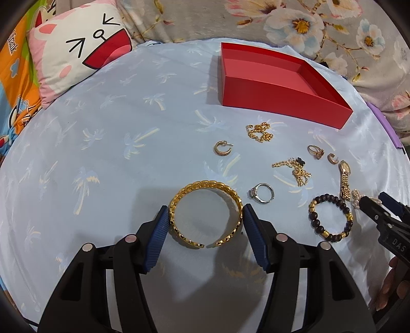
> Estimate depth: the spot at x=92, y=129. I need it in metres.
0.183 m, roughly.
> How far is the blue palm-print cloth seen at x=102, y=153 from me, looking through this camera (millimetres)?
Approximately 159 mm.
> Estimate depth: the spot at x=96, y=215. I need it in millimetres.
Approximately 118 mm.
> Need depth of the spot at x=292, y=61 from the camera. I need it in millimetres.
I'd estimate 311 mm.
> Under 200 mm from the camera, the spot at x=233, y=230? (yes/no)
Yes
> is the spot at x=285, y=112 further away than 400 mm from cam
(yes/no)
No
